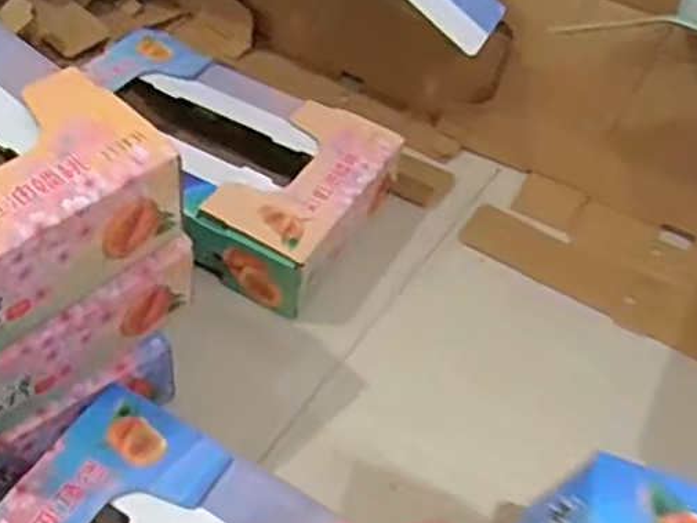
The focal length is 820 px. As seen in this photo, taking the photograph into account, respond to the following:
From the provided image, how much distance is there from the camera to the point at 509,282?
3.191 feet

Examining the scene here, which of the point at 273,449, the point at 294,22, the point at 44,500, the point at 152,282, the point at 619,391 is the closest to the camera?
the point at 44,500

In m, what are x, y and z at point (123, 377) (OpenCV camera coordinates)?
(-0.202, 0.104, 0.726)

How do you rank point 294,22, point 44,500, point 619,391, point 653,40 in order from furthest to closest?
point 294,22 > point 653,40 > point 619,391 > point 44,500

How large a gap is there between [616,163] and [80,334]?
2.296 ft

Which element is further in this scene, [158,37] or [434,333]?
[158,37]

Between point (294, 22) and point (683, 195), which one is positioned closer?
point (683, 195)

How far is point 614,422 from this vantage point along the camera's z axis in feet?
2.82

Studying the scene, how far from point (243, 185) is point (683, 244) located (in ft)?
1.79

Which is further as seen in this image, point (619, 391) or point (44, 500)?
point (619, 391)

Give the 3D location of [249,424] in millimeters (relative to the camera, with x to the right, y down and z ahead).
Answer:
(-97, 158, 798)

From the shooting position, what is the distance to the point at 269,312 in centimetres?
90.0

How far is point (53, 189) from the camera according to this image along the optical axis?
1.895 feet

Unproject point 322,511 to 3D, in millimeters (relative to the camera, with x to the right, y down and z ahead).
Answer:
(-22, 205, 683)

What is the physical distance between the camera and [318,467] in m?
0.79

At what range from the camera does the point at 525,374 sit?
893mm

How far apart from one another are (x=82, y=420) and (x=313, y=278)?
318 mm

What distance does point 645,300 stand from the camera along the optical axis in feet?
3.17

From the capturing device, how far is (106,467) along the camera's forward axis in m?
0.65

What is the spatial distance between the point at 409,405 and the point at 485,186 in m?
0.34

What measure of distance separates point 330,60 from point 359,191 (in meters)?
0.38

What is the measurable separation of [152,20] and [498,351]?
0.73 metres

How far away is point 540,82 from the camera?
1031 millimetres
